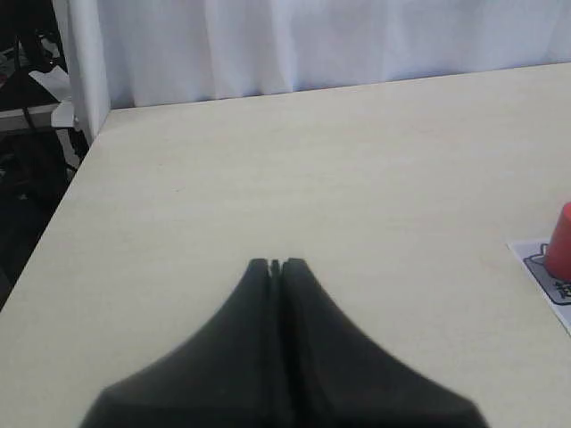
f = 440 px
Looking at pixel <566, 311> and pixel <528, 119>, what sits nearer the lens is pixel <566, 311>.
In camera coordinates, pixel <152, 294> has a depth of 0.371 m.
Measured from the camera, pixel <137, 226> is 0.449 m away.
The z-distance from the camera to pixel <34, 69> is 0.726 m.
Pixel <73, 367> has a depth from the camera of 0.322 m.
